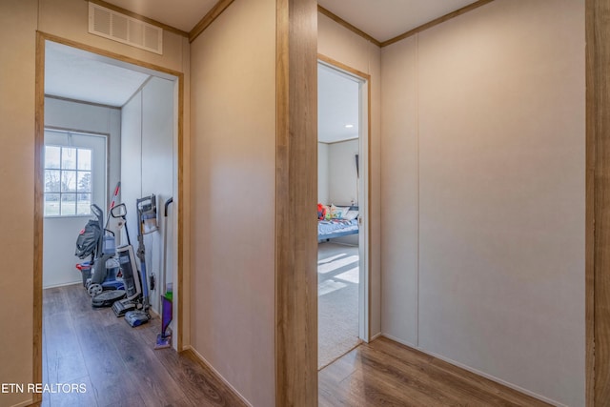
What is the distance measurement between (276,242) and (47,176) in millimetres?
4487

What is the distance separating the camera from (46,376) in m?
2.09

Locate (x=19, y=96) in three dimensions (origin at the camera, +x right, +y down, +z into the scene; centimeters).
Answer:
(-177, -66, 174)

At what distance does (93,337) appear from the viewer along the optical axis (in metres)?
2.64

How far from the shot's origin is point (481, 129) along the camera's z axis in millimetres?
2053

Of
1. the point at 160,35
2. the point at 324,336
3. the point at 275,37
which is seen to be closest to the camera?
the point at 275,37

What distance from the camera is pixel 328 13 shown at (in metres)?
2.22

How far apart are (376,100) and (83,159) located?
4.50 meters

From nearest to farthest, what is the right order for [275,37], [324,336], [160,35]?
[275,37] → [160,35] → [324,336]

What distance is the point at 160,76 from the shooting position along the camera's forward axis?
7.75ft

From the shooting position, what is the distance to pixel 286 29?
1.44 m

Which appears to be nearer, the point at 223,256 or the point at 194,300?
the point at 223,256

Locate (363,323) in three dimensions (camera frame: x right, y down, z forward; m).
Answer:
(0.54, 1.10, 2.56)

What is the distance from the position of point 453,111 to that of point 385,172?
738 mm

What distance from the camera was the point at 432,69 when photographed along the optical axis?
231 centimetres

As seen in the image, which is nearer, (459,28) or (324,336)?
(459,28)

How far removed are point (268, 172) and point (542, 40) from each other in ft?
6.36

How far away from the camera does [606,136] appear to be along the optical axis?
0.58m

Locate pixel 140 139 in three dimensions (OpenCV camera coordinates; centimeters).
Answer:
(-212, -82, 361)

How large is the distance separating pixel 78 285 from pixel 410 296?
15.3ft

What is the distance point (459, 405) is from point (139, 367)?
7.63 ft

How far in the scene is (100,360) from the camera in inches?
89.9

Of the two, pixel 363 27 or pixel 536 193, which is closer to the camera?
pixel 536 193
